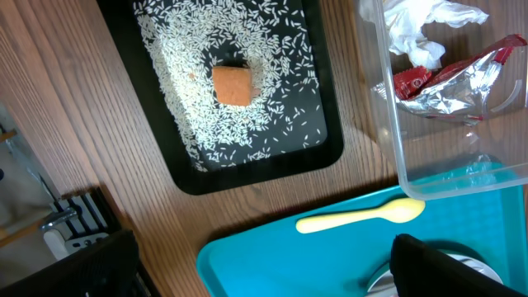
In this image, the black tray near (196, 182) sits on the gripper's left.
Projected onto the approach axis, the distance from the fingertips to the black tray comes to nineteen centimetres.
